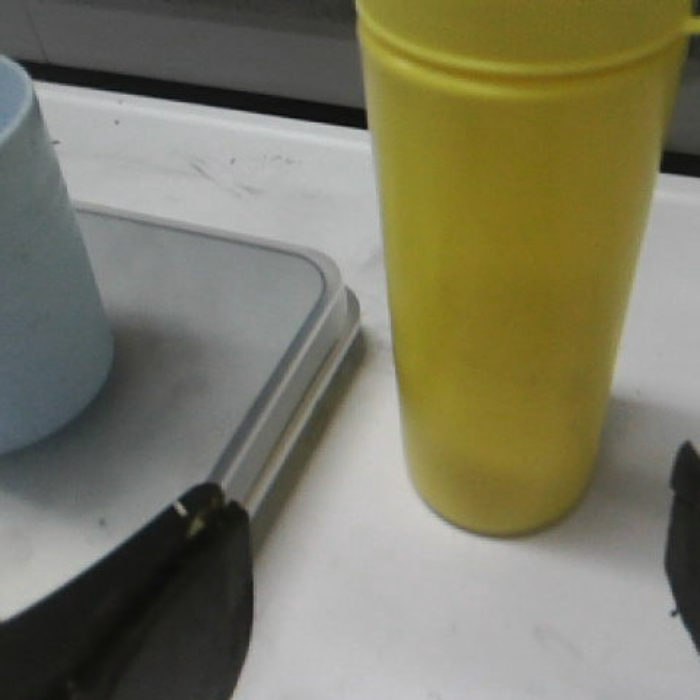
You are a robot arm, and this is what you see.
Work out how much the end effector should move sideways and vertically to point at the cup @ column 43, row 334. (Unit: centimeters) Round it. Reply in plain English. Move the gripper 10 cm to the left and 1 cm up.
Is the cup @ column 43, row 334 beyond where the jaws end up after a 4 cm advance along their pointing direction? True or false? True.
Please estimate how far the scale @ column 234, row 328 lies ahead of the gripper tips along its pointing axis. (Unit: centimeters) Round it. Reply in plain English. Close to 12 cm.
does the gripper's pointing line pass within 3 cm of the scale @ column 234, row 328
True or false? False.
